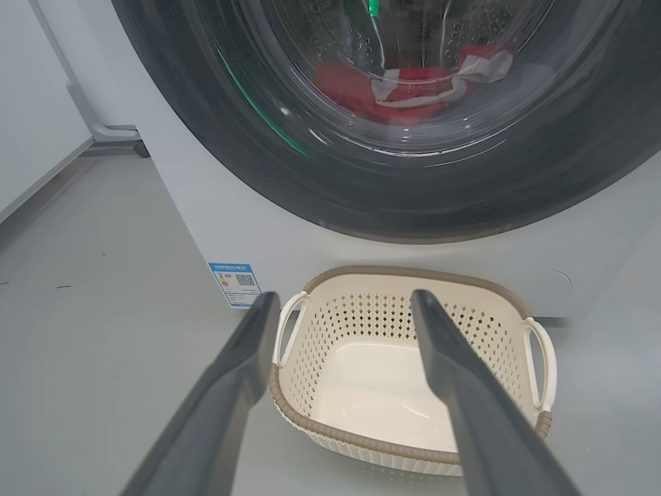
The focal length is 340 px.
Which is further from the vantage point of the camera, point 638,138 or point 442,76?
point 442,76

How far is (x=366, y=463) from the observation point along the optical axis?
39.1 cm

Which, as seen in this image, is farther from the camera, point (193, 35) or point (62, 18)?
point (62, 18)

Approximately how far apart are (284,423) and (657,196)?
50.4 cm

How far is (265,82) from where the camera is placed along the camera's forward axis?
0.990ft

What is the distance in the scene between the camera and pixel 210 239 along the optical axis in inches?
17.50

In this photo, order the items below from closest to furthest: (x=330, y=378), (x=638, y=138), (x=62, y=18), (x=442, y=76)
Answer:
(x=638, y=138), (x=442, y=76), (x=330, y=378), (x=62, y=18)

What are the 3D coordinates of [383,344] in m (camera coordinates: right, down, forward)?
(0.079, 0.144, 0.496)

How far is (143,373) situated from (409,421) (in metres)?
0.393

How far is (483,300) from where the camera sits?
404mm

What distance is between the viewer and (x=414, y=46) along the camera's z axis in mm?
342

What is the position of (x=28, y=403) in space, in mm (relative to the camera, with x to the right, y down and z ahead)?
(-442, 227, 472)

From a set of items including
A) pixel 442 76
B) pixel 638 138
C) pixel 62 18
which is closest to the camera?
pixel 638 138

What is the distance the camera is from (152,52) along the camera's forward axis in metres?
0.265

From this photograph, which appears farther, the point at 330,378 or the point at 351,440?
the point at 330,378

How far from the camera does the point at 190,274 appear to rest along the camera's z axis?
2.089ft

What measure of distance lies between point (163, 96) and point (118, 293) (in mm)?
435

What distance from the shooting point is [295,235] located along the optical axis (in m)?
0.417

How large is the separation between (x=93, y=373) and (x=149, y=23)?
19.37 inches

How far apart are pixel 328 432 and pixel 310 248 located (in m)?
0.218

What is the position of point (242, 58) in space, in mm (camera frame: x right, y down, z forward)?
(-75, -160, 290)

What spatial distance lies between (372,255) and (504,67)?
242 millimetres

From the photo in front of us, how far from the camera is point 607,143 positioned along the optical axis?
27.4 centimetres
